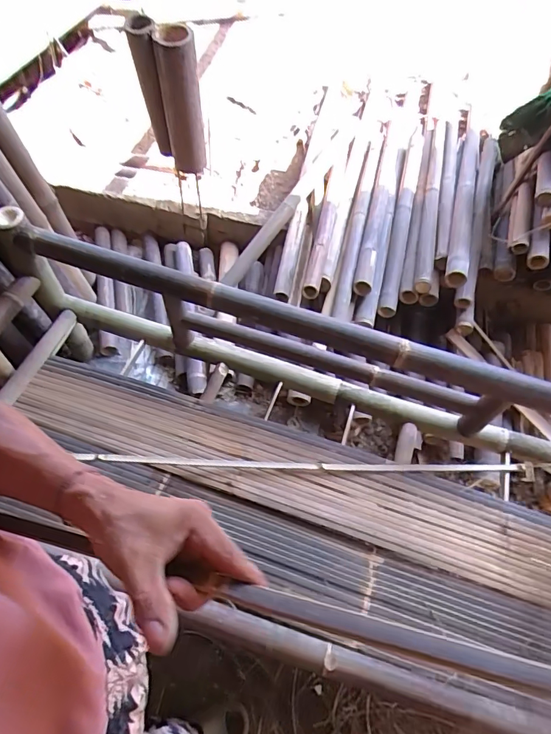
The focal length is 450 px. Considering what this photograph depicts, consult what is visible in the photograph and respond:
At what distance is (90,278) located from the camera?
62.94 inches

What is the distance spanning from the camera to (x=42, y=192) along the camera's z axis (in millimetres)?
1347

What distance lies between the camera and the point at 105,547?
1.040 feet

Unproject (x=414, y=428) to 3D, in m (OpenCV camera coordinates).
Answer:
(0.366, 0.161, 1.191)

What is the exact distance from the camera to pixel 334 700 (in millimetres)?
1155

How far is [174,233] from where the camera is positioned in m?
1.696

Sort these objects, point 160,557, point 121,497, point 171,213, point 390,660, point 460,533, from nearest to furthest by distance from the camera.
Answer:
point 160,557
point 121,497
point 390,660
point 460,533
point 171,213

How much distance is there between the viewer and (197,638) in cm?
122.1

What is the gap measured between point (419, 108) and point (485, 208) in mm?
738

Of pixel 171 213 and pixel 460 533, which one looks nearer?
pixel 460 533

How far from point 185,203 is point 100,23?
1.047 m

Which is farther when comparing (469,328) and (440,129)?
(440,129)

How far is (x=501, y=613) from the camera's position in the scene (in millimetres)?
995

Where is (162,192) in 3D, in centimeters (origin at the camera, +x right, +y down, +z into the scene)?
(-41.8, -64.3, 166.8)

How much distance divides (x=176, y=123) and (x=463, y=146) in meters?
1.338

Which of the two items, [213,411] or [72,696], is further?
[213,411]

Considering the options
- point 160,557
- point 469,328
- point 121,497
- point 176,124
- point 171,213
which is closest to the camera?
point 160,557

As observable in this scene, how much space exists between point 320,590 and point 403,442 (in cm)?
41.4

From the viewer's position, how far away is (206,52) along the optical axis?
2108mm

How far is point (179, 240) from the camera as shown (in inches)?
67.41

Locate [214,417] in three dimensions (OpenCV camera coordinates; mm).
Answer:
(-156, 130, 1162)

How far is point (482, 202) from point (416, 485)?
3.570 ft

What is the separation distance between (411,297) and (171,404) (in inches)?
34.42
